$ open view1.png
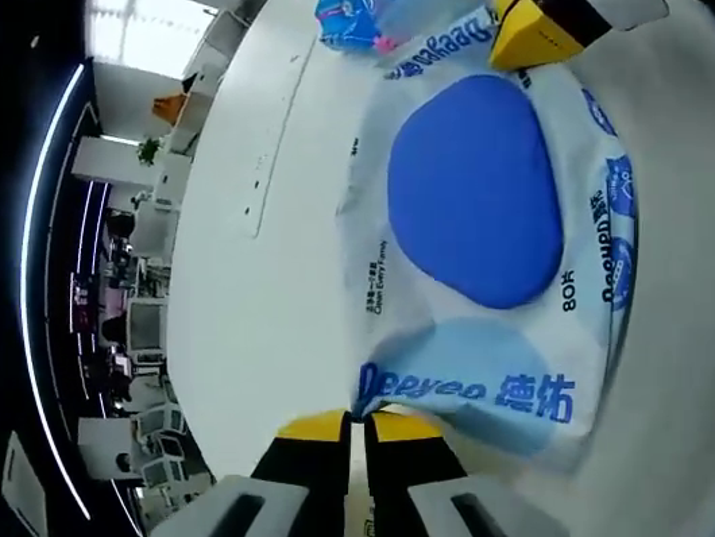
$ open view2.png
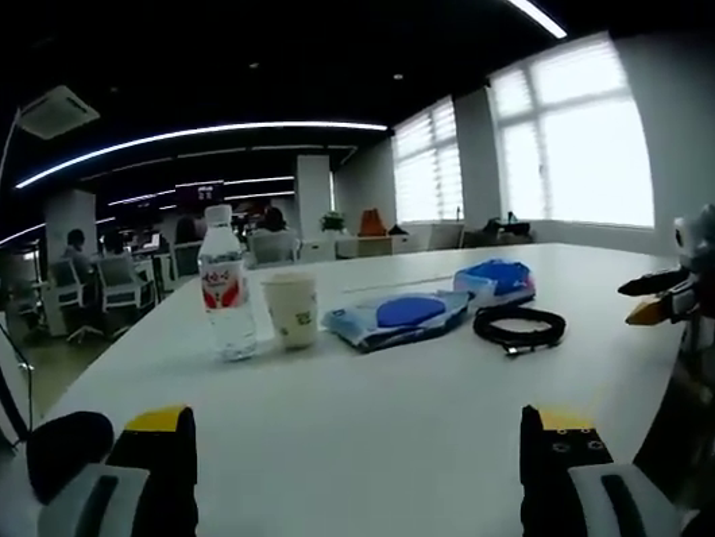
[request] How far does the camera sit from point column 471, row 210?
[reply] 3.524 m
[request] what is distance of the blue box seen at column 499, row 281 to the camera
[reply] 0.422 m
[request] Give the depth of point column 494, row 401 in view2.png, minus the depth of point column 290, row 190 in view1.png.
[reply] -0.067 m
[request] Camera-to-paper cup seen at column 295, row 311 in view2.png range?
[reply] 0.314 m
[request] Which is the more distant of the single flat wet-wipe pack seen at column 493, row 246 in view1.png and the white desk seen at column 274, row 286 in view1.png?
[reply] The white desk
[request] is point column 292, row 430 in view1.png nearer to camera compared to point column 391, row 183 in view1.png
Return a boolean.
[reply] True
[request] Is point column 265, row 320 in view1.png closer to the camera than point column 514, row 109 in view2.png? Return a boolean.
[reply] True
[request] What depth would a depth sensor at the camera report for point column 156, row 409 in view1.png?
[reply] 1.958 m
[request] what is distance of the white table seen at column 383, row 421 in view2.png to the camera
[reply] 0.190 m
